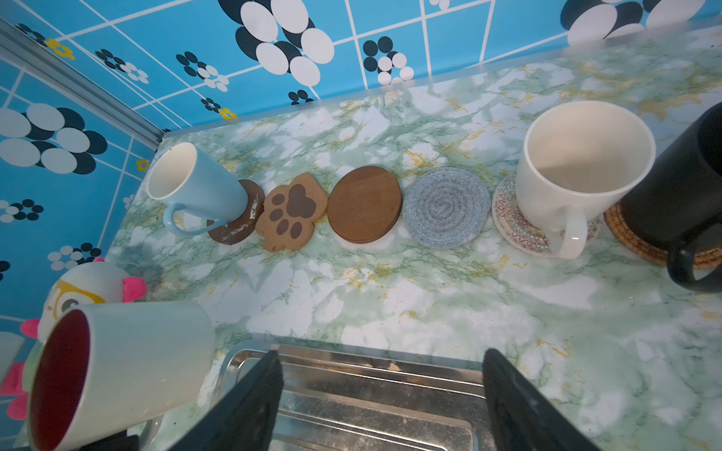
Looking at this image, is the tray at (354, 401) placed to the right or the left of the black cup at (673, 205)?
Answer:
Left.
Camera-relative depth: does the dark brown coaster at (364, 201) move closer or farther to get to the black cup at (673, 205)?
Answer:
Closer.
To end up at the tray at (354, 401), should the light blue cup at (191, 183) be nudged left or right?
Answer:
Right.
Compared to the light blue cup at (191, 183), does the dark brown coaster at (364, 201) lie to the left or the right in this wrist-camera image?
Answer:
Right.
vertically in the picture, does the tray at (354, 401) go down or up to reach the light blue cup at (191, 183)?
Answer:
Up.
